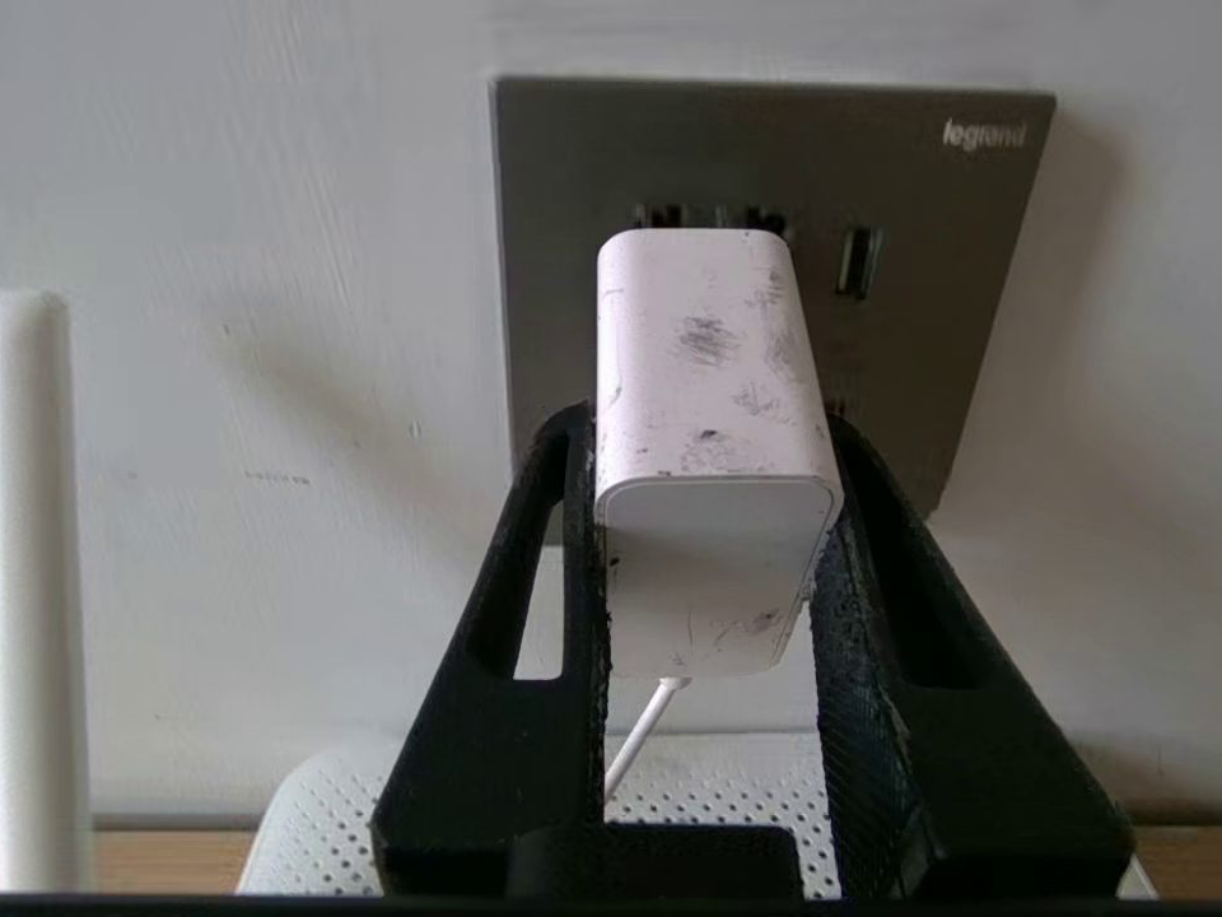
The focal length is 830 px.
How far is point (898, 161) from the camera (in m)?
0.13
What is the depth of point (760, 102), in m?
0.13
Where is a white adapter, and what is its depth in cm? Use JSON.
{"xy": [713, 473], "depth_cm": 9.6}
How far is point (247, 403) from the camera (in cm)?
16.2
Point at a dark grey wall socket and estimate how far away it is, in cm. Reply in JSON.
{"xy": [884, 173], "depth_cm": 13.3}
